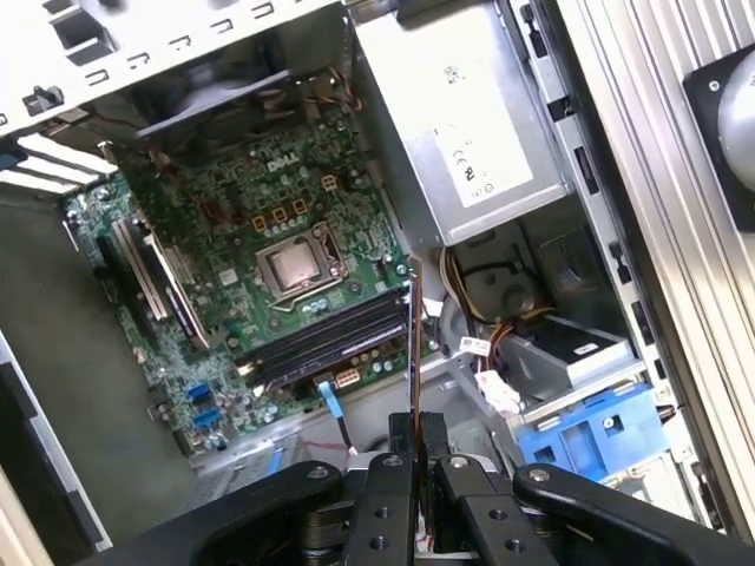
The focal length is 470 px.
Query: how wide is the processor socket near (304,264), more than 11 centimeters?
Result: no
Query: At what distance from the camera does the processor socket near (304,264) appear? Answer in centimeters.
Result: 39.4 centimeters
